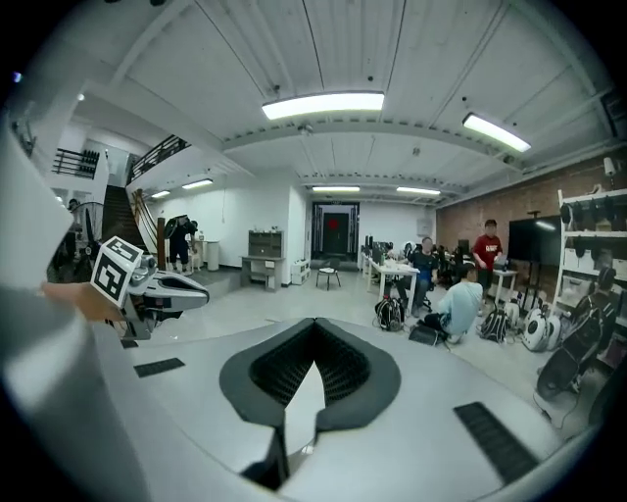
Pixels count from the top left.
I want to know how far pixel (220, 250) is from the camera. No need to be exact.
155 in.
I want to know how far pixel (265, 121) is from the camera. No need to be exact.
73 in.
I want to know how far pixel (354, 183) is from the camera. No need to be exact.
155 in.
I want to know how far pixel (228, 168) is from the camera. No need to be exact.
136 in.
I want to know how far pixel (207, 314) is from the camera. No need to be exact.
79 in.
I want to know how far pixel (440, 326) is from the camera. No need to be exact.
56 in.
